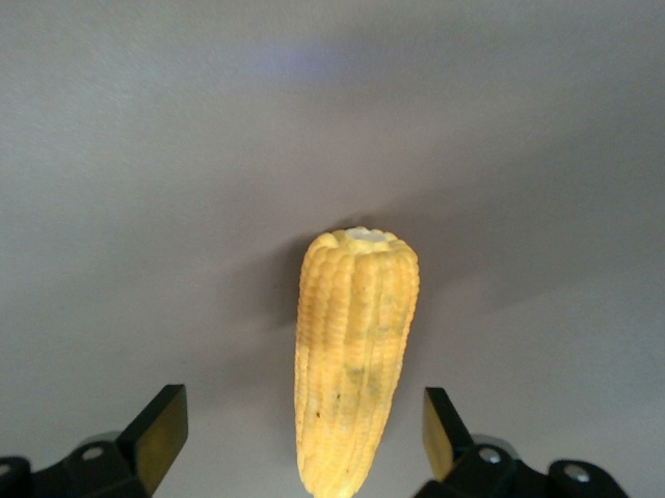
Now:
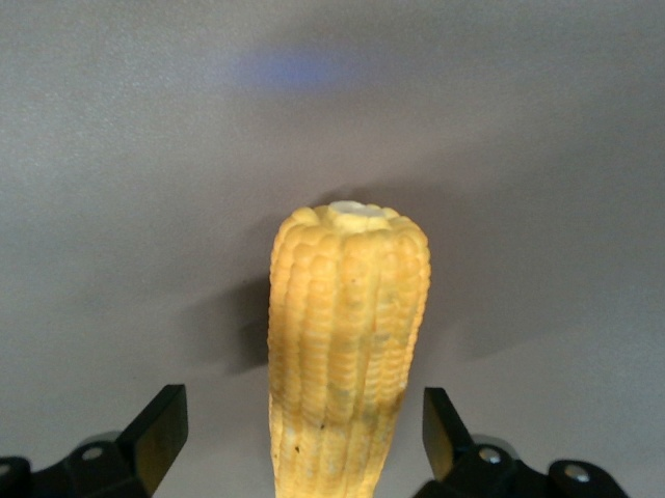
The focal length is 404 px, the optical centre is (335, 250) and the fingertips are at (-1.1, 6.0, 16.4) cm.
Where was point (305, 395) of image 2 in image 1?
[326, 373]
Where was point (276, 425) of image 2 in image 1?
[302, 397]
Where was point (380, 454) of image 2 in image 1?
[382, 420]
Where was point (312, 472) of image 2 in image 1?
[329, 433]
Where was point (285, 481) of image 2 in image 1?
[307, 442]
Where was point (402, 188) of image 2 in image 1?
[400, 215]
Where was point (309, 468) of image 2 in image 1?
[326, 430]
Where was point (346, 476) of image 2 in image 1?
[355, 437]
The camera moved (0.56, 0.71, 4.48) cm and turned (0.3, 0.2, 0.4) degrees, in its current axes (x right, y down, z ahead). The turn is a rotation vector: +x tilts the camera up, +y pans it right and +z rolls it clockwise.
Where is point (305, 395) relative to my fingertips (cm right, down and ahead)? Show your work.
Match in image 1: (326, 373)
Lens distortion: small
Corrected for the turn = (326, 373) rotated by (-0.3, -0.2, -0.4) degrees = (325, 375)
Disparity in x = 325 - 305 = 20 px
Pixels from centre = 325 - 335 = -10 px
Depth = (focal length · move right - pixels from centre · move ahead) / disparity = (404 · 0.56 - (-10) · 4.48) / 20 = (226.24 - (-44.8)) / 20 = 271.04 / 20 = 13.6 cm
Right of the camera = (x - centre x) · depth / focal length = (305 - 335) · 13.6 / 404 = -1.0 cm
Down from the camera = (y - centre y) · depth / focal length = (395 - 250) · 13.6 / 404 = 4.9 cm
Offset = (right, down, depth) - fingertips = (-1.0, 4.9, 13.6) - (-1.1, 6.0, 16.4) = (0.1, -1.1, -2.8) cm
Between the fingers? maybe
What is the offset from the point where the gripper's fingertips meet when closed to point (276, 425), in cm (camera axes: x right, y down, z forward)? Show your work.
Match in image 1: (302, 397)
Lens distortion: small
Corrected for the turn = (302, 397) rotated by (-0.3, -0.2, -0.4) degrees = (302, 400)
Disparity in x = 302 - 276 = 26 px
Pixels from centre = 302 - 335 = -33 px
Depth = (focal length · move right - pixels from centre · move ahead) / disparity = (404 · 0.56 - (-33) · 4.48) / 26 = (226.24 - (-147.84)) / 26 = 374.08 / 26 = 14.4 cm
Right of the camera = (x - centre x) · depth / focal length = (276 - 335) · 14.4 / 404 = -2.1 cm
Down from the camera = (y - centre y) · depth / focal length = (425 - 250) · 14.4 / 404 = 6.2 cm
Offset = (right, down, depth) - fingertips = (-2.1, 6.2, 14.4) - (-1.1, 6.0, 16.4) = (-1.0, 0.2, -2.0) cm
Between the fingers? yes
